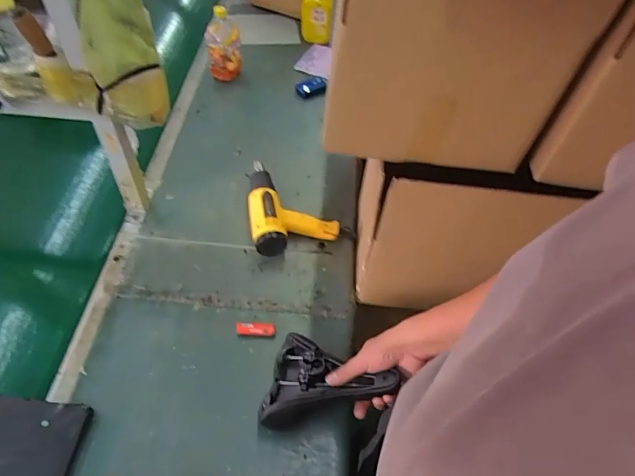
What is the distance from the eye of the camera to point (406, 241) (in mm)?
770

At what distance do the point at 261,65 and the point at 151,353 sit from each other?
3.144ft

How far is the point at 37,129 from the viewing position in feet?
3.919

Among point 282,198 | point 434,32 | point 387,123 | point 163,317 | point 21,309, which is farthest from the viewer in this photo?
point 21,309

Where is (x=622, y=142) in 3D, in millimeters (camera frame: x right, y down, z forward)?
(395, -123, 583)

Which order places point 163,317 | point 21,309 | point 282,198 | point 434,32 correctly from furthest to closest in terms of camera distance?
point 21,309, point 282,198, point 163,317, point 434,32

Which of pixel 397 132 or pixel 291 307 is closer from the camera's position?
pixel 397 132

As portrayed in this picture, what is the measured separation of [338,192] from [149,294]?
497mm

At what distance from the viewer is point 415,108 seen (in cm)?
63.0

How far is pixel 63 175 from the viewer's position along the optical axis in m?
1.247

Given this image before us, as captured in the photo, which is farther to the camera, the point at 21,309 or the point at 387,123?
the point at 21,309

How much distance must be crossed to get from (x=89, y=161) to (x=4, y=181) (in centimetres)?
22.6

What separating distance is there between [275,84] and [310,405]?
0.991 meters

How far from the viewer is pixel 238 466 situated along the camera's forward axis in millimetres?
708

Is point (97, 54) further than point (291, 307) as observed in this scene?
No

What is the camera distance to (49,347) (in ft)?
3.984

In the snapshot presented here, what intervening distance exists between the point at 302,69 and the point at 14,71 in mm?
844

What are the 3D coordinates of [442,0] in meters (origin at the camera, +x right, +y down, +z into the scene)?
(0.142, -0.271, 0.507)

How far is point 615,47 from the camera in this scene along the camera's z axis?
1.703 ft

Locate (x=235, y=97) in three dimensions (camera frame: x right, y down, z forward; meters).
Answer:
(-0.241, -0.410, 1.268)

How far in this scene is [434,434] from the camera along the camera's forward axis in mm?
329

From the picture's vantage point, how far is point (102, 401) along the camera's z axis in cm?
74.8

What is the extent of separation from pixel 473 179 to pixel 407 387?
1.211ft
